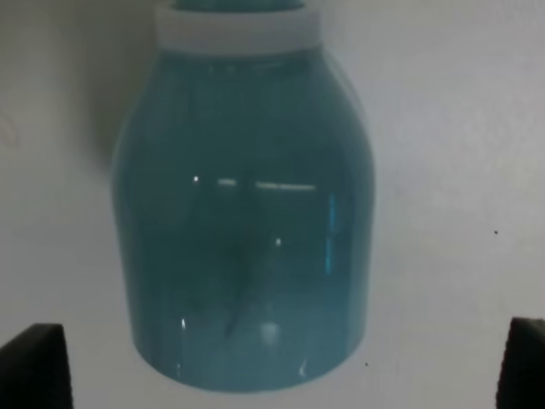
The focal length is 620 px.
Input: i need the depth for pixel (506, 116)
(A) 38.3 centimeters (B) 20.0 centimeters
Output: B
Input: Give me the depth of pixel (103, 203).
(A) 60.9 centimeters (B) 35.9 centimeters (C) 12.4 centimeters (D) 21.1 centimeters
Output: D
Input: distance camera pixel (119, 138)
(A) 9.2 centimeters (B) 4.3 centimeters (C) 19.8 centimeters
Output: C
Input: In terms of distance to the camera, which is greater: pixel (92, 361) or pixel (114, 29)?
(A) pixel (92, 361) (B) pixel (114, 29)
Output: A
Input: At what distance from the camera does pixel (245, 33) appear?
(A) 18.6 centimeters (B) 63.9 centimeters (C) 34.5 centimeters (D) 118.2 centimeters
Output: A
